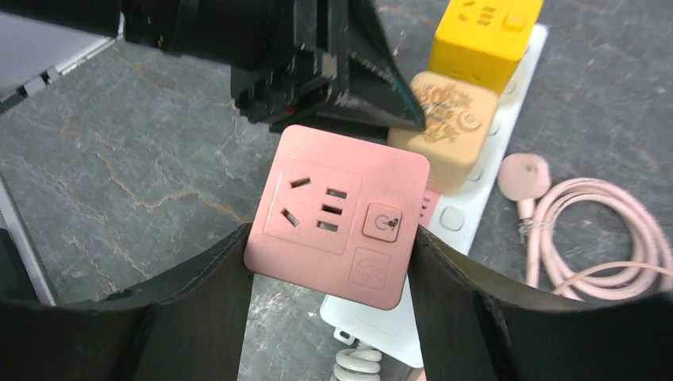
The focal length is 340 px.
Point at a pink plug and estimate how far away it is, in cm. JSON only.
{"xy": [335, 224], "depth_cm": 12.5}
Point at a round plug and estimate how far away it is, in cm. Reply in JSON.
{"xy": [524, 178], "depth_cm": 25.3}
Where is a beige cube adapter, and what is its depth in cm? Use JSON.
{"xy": [459, 103], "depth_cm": 21.1}
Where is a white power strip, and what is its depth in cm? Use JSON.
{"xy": [384, 329], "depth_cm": 22.6}
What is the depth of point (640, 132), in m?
0.286
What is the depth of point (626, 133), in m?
0.287
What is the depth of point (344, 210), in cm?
12.5
